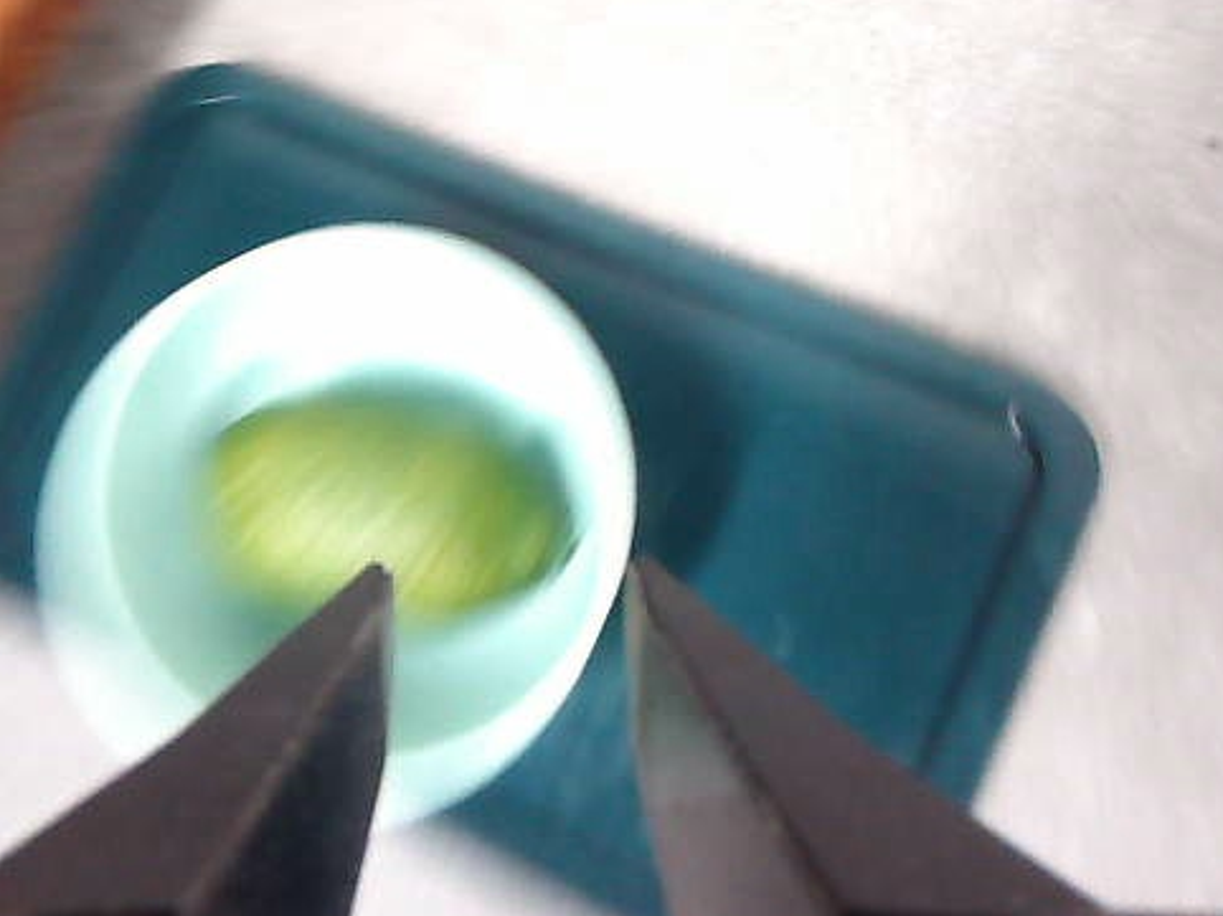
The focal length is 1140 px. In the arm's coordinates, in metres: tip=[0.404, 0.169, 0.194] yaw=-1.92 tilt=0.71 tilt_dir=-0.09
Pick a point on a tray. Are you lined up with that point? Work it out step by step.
Tray: at (866, 485)
Where the gripper would land if lowered vertically: (644, 658)
Gap right in the picture ≈ 0.053 m
Gap up in the picture ≈ 0.041 m
Picture right, in the arm's axes = (cos(yaw), sin(yaw)) = (cos(-1.92), sin(-1.92)) = (-0.342, -0.940)
Picture up, in the arm's axes = (-sin(yaw), cos(yaw)) = (0.940, -0.342)
Move = gap right · picture right + gap up · picture up = 0.053 · (-0.342, -0.940) + 0.041 · (0.940, -0.342) = (0.020, -0.064) m
New position = tip + move = (0.404, 0.169) + (0.020, -0.064) = (0.424, 0.105) m
Length of the move = √(0.020² + (-0.064)²) = 0.067 m
Lined up (within 0.02 m)? 0.067 ≥ 0.02, so no
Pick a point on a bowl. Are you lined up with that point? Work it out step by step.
Bowl: at (100, 572)
Where the gripper would land if lowered vertically: (644, 658)
Gap right in the picture ≈ -0.112 m
Gap up in the picture ≈ 0.015 m
Picture right, in the arm's axes = (cos(yaw), sin(yaw)) = (cos(-1.92), sin(-1.92)) = (-0.342, -0.940)
Picture up, in the arm's axes = (-sin(yaw), cos(yaw)) = (0.940, -0.342)
Move = gap right · picture right + gap up · picture up = -0.112 · (-0.342, -0.940) + 0.015 · (0.940, -0.342) = (0.052, 0.100) m
New position = tip + move = (0.404, 0.169) + (0.052, 0.100) = (0.456, 0.269) m
Length of the move = √(0.052² + 0.100²) = 0.113 m
Lined up (within 0.02 m)? 0.113 ≥ 0.02, so no
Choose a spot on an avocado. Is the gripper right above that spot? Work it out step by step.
Avocado: at (389, 501)
Where the gripper would land if lowered vertically: (644, 658)
Gap right in the picture ≈ -0.048 m
Gap up in the picture ≈ 0.029 m
Picture right, in the arm's axes = (cos(yaw), sin(yaw)) = (cos(-1.92), sin(-1.92)) = (-0.342, -0.940)
Picture up, in the arm's axes = (-sin(yaw), cos(yaw)) = (0.940, -0.342)
Move = gap right · picture right + gap up · picture up = -0.048 · (-0.342, -0.940) + 0.029 · (0.940, -0.342) = (0.044, 0.035) m
New position = tip + move = (0.404, 0.169) + (0.044, 0.035) = (0.448, 0.204) m
Length of the move = √(0.044² + 0.035²) = 0.056 m
Lined up (within 0.02 m)? 0.056 ≥ 0.02, so no
